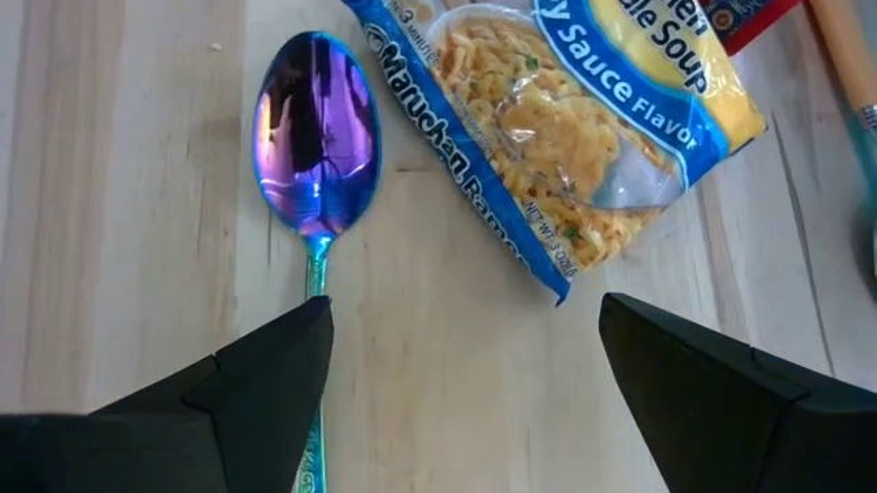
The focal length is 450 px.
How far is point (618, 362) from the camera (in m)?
0.100
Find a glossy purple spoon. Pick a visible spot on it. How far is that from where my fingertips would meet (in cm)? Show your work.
Where the fingertips would meet: pixel (480, 320), depth: about 10.9 cm
Glossy purple spoon: pixel (318, 137), depth: about 14.1 cm
Forward = object depth - fingertip depth = 14.1 - 10.9 = 3.2 cm
Right of the fingertips: about -4.8 cm
Down from the fingertips: about -5.2 cm
Straight-line distance = sqrt(forward^2 + right^2 + down^2) = sqrt(3.2^2 + (-4.8)^2 + (-5.2)^2) = 7.8 cm
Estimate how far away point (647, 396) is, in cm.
8.9
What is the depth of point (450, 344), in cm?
15.7
